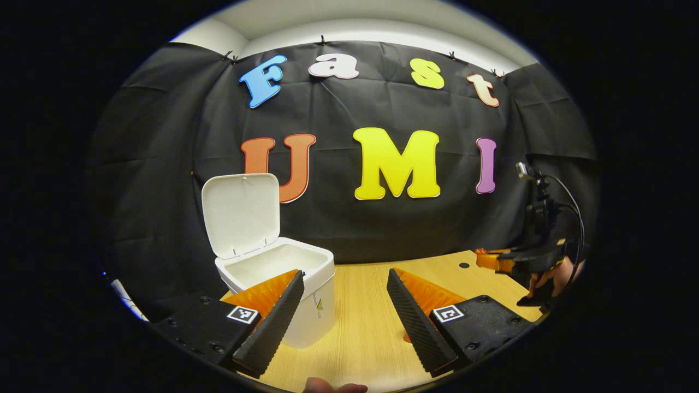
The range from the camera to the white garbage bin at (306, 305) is 0.246 m.
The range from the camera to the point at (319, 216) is 0.645 m.
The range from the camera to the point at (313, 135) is 0.595 m.
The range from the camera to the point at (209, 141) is 0.548 m.
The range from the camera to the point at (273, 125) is 0.582 m.
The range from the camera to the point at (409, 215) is 0.642 m.
